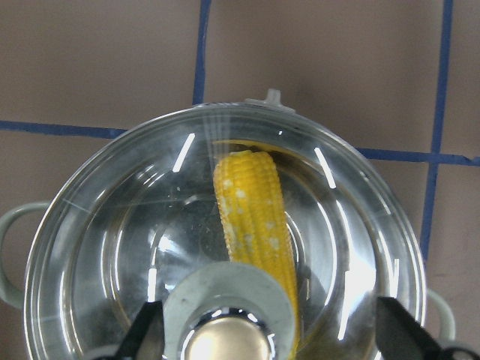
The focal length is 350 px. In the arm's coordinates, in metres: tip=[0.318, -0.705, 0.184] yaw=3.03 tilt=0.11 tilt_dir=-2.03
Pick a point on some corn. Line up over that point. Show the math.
Corn: at (252, 202)
Spot straight below the gripper: (265, 298)
Offset right in the image: about -0.001 m
Offset up in the image: about 0.044 m
Image right, in the arm's axes = (cos(yaw), sin(yaw)) = (cos(3.03), sin(3.03)) = (-0.994, 0.111)
Image up, in the arm's axes = (-sin(yaw), cos(yaw)) = (-0.111, -0.994)
Move = offset right * image right + offset up * image up = -0.001 * (-0.994, 0.111) + 0.044 * (-0.111, -0.994) = (-0.004, -0.044) m
New position = tip + move = (0.318, -0.705) + (-0.004, -0.044) = (0.314, -0.749) m
Length of the move = sqrt((-0.004)^2 + (-0.044)^2) = 0.044 m
Lined up before the move (within 0.02 m)? 0.044 >= 0.02, so no
